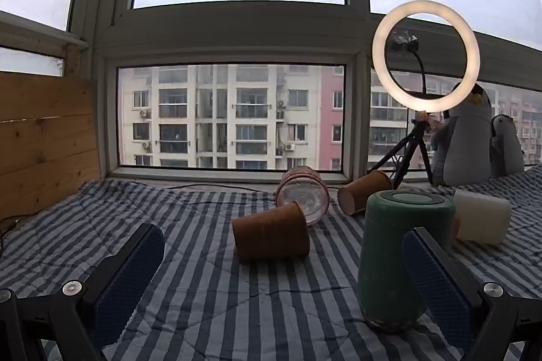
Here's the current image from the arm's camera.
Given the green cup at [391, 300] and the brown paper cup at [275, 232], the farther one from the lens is the brown paper cup.
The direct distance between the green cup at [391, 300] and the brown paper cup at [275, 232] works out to 16.1 centimetres.
